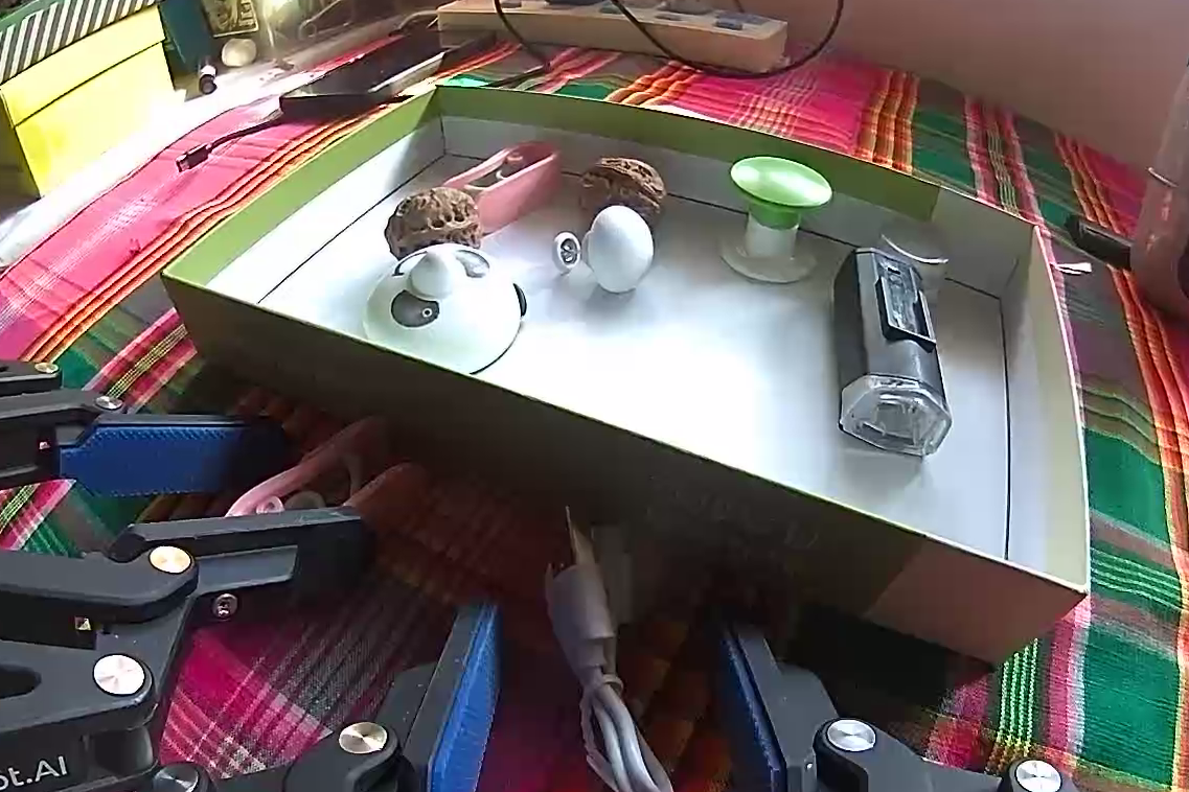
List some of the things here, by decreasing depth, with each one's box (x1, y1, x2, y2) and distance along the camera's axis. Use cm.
1. green suction cup toy: [721, 157, 833, 283], 18.0 cm
2. white dome-shaped object: [553, 205, 654, 294], 17.8 cm
3. green white shallow box: [164, 85, 1089, 661], 16.6 cm
4. white dome-shaped object: [363, 243, 523, 374], 16.3 cm

